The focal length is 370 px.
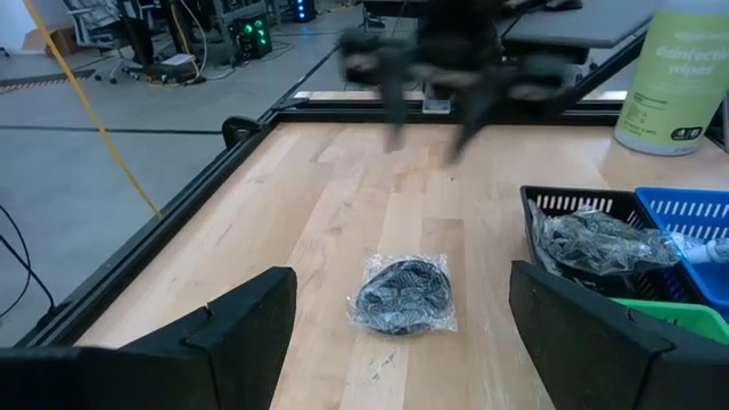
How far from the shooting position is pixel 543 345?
8.8 cm

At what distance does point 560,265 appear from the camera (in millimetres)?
283

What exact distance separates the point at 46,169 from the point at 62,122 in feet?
3.388

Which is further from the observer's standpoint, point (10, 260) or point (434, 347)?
point (10, 260)

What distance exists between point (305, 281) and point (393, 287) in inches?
3.57

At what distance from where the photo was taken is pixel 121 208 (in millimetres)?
2050

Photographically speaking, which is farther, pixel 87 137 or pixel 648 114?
pixel 87 137

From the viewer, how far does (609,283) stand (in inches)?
11.43

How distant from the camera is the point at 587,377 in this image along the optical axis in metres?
0.073

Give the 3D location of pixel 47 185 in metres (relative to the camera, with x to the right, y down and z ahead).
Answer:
(-2.053, -0.154, 2.339)

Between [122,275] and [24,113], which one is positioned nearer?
[122,275]

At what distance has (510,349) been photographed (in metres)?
0.296

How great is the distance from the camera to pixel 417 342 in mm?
307

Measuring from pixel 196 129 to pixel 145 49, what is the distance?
1.733 metres

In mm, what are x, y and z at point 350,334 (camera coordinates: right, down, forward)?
(-15, 108, 317)

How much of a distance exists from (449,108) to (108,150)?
291.9 centimetres

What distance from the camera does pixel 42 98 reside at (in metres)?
3.880

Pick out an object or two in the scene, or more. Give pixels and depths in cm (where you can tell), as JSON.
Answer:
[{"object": "big pale green cylinder", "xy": [674, 74], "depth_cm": 46.3}, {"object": "clear bag", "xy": [406, 293]}]
